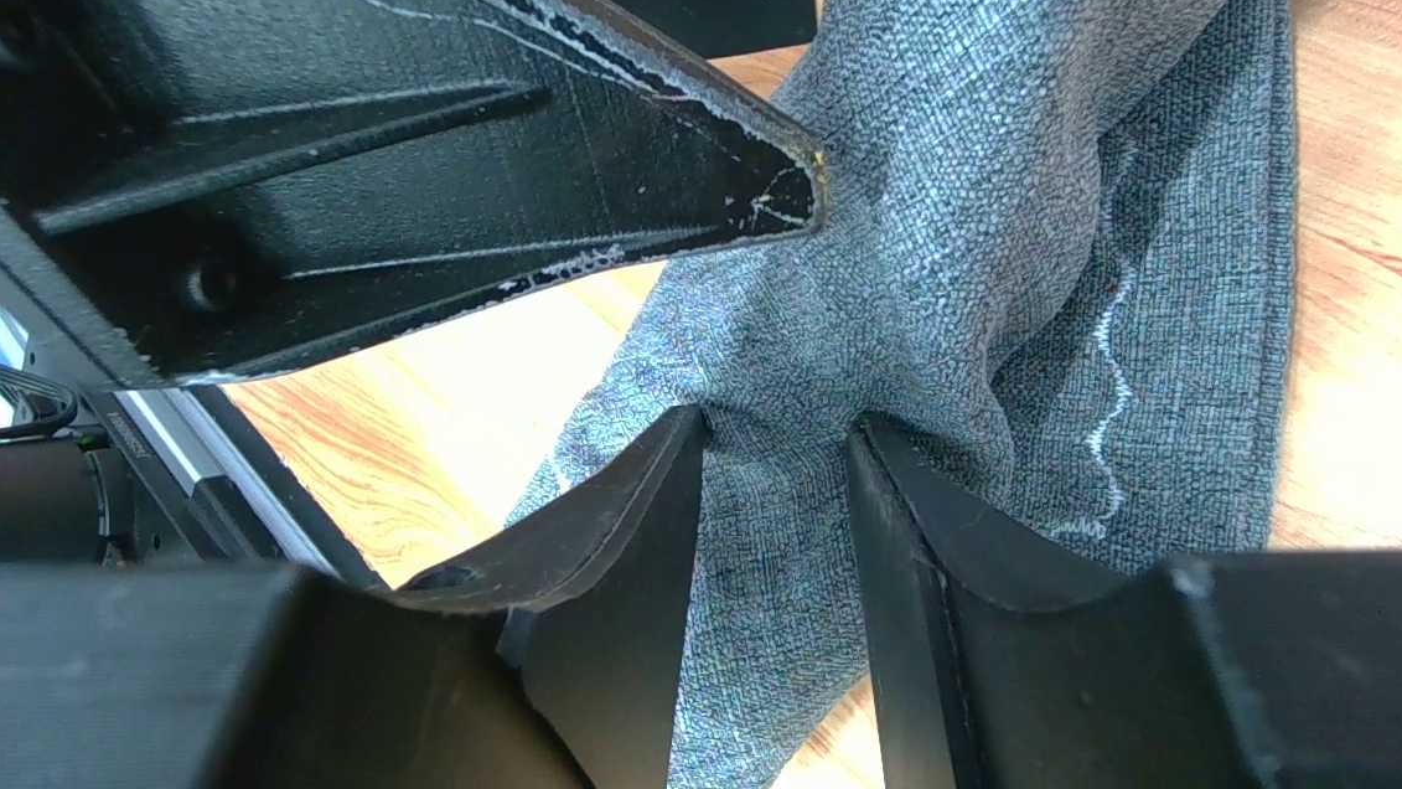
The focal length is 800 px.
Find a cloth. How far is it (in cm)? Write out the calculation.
Position in the image: (1030, 300)
Opposite edges: (625, 342), (1287, 342)
Span in the image = 1287 − 625 = 662 px
True span ≈ 11.6 cm
Distance = focal length × true span ÷ span in the image = 800 × 11.6 ÷ 662 = 14.0 cm
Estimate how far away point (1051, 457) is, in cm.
14.2
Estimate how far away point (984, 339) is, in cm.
12.1
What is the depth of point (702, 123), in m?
0.09
